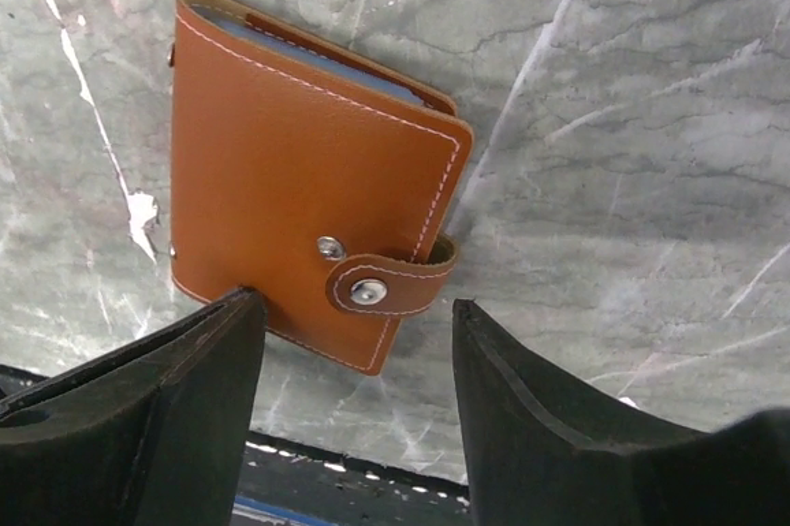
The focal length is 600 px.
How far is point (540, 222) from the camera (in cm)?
16.0
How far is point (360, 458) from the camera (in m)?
0.267
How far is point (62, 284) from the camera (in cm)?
25.5
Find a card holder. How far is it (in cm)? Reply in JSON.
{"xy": [324, 145], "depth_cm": 14.3}
